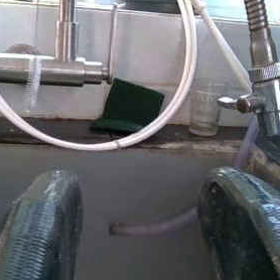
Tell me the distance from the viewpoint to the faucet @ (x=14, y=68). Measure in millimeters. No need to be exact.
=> 390
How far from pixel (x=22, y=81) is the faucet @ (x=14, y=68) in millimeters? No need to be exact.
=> 14
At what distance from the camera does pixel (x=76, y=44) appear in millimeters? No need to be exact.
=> 408
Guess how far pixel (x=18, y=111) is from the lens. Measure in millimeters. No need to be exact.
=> 413
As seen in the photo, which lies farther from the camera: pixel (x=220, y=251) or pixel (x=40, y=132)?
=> pixel (x=40, y=132)
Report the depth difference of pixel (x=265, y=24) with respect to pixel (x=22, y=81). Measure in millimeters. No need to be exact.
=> -99
